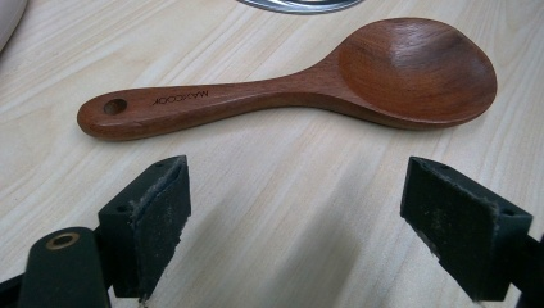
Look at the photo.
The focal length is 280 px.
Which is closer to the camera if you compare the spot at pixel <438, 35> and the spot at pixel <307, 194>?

the spot at pixel <307, 194>

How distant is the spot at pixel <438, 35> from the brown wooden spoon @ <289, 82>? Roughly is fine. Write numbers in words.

ten centimetres

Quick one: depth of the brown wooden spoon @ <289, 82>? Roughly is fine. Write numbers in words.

fourteen centimetres

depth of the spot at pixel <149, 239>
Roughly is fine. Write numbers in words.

seven centimetres

